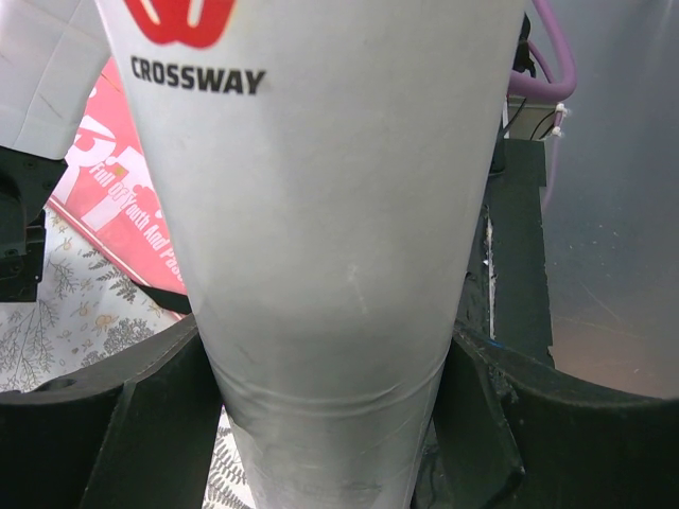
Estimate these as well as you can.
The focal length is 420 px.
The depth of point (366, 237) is 6.5 centimeters.
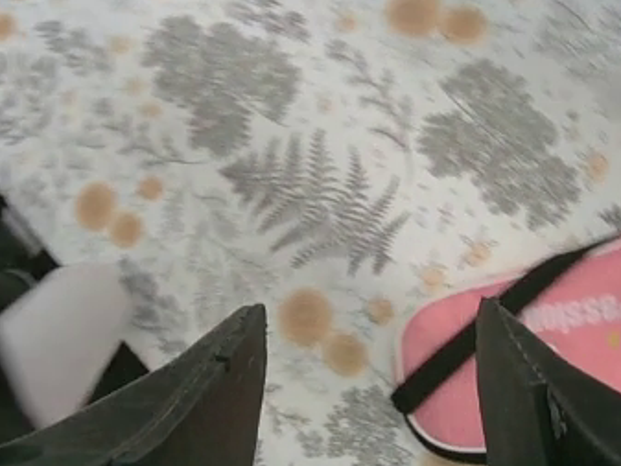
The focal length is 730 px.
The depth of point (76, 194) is 62.8 centimeters.
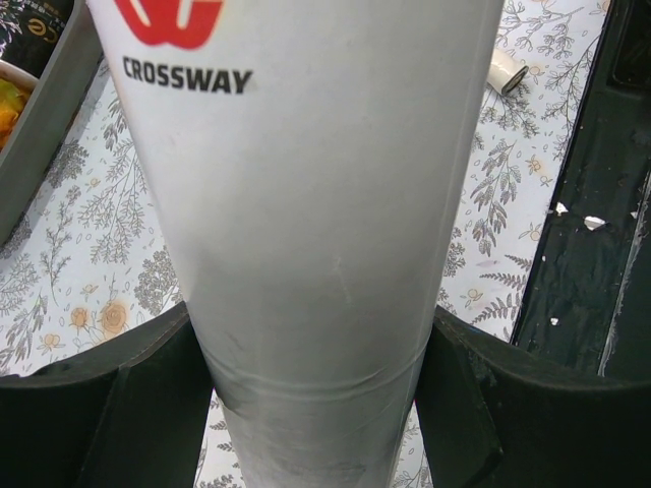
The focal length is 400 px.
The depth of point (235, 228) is 6.5 centimeters.
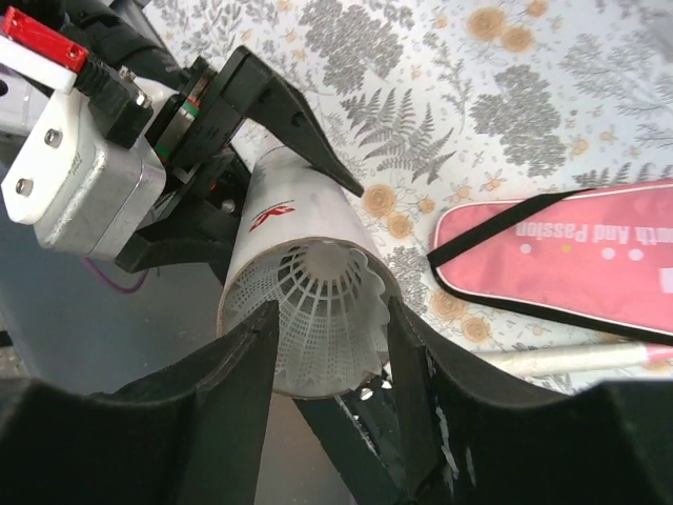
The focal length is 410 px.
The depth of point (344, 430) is 50.7 centimeters.
